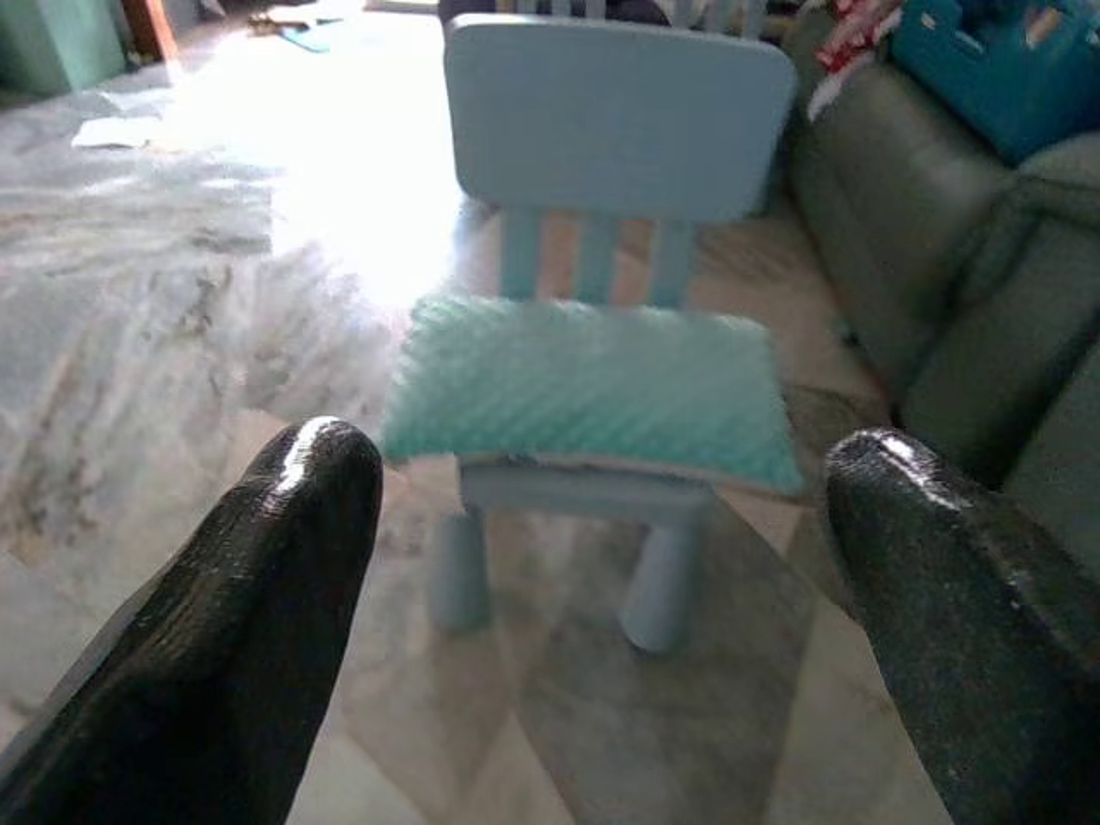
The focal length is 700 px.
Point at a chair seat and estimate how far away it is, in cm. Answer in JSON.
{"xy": [562, 378], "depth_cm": 73.4}
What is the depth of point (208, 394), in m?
1.21
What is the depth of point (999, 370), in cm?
93.7
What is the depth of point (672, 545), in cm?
79.8
